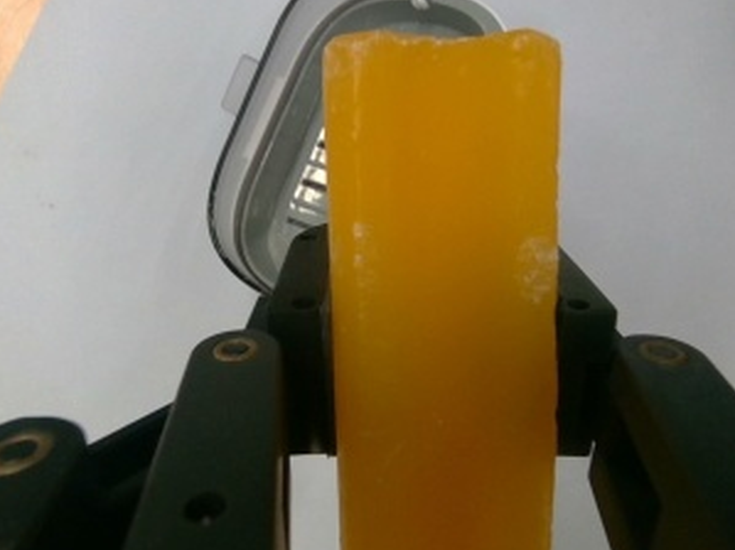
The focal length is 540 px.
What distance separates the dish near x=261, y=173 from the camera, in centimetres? Looks like 21.3 centimetres.
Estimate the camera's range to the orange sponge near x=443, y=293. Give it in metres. Depth: 0.075 metres.
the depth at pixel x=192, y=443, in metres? Estimated at 0.059 metres.
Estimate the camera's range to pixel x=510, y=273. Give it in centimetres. Depth: 7.5 centimetres.
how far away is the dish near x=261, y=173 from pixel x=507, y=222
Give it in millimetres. They're about 155 millimetres apart.
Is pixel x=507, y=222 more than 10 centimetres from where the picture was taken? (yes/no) no
